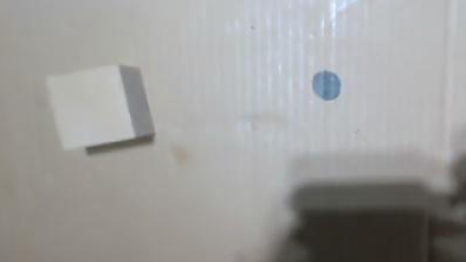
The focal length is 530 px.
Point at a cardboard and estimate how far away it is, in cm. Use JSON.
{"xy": [432, 167], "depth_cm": 40.7}
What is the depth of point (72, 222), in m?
0.423
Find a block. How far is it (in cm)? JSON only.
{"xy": [98, 96], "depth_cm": 35.3}
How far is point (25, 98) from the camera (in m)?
0.404
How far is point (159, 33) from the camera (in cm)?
39.4
